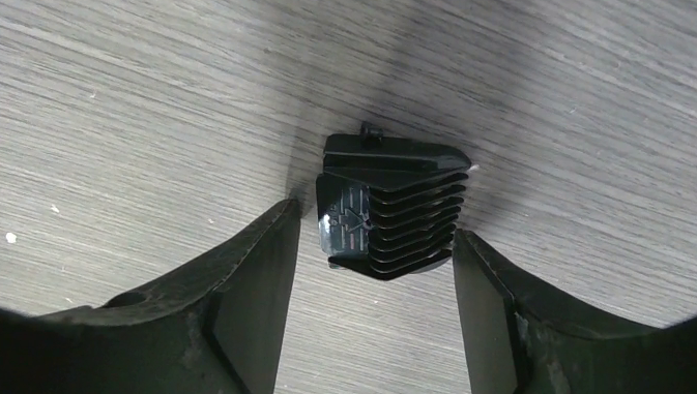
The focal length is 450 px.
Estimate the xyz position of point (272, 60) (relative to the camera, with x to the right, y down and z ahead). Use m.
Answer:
(-0.020, -0.037, 0.120)

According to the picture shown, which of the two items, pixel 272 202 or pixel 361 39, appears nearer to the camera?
pixel 361 39

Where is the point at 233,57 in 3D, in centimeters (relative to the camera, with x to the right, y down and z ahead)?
(-3.0, -3.7, 12.1)

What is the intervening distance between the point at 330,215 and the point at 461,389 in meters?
0.13

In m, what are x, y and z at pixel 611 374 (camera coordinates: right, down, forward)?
(0.029, 0.020, 0.047)

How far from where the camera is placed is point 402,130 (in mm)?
129

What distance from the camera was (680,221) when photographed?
13.7 cm

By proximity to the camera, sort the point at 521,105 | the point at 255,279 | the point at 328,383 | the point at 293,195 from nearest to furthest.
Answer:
the point at 255,279, the point at 521,105, the point at 293,195, the point at 328,383

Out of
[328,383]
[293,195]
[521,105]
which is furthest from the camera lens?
[328,383]

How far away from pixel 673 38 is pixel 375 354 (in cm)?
16.5

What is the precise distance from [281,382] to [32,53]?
111 mm

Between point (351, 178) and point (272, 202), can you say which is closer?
point (351, 178)

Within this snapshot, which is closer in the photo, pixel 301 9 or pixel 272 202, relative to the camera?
pixel 301 9

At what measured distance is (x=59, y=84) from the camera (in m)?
0.13

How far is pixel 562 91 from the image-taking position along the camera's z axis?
11.5cm

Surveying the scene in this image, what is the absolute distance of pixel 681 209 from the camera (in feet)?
0.44

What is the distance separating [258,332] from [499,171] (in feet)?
0.28

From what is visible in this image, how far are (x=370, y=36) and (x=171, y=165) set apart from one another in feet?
0.26

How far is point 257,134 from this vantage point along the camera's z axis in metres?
0.14

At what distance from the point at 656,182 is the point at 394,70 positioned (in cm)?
8.8

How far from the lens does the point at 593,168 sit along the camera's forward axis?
5.05 inches

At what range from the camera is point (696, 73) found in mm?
107

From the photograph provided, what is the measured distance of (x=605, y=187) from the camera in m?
0.13
